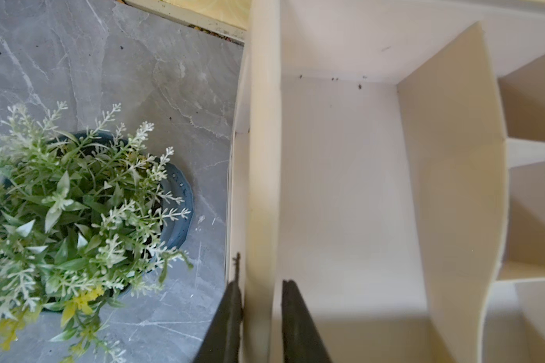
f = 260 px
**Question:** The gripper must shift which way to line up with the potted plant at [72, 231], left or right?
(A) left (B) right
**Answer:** (A)

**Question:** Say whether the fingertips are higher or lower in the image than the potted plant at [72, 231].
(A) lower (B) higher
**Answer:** (A)

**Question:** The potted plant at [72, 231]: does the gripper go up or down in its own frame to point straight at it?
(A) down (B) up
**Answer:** (A)

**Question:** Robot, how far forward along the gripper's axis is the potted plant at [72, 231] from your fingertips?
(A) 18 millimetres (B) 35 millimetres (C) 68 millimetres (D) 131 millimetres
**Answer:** (C)

